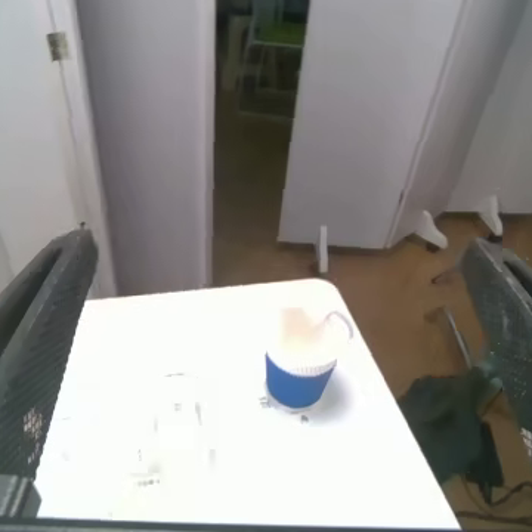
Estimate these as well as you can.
Edge to edge, the cup @ <312, 339> spans 6.2 cm.
The maximum extent of the cup @ <312, 339> is roughly 9.1 cm.
